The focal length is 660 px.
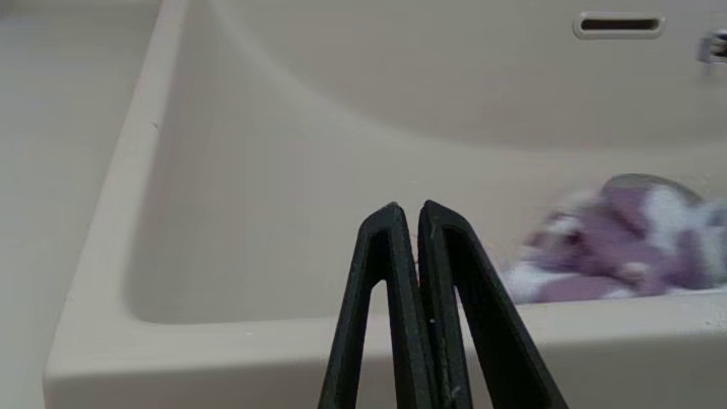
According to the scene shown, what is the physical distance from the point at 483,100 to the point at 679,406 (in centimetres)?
32.1

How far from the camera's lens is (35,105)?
1.327 ft

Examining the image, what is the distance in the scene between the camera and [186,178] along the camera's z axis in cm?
27.5

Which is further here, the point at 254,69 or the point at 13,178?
the point at 254,69

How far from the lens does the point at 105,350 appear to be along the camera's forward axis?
0.169 m

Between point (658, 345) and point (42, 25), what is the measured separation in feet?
1.589

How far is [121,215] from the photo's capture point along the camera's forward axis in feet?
0.691

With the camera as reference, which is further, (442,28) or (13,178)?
(442,28)

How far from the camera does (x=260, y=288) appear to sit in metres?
0.307

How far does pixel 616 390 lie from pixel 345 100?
0.325 meters

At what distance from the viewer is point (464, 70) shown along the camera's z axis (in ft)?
1.582

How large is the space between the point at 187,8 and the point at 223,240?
0.152 m

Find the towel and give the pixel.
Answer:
[626,243]

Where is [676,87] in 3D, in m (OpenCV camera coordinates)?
(0.233, -0.086, 0.506)

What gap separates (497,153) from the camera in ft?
1.647

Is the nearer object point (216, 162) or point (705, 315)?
point (705, 315)

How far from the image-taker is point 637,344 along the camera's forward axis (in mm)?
184

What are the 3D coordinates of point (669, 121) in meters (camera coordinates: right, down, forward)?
(0.232, -0.062, 0.513)
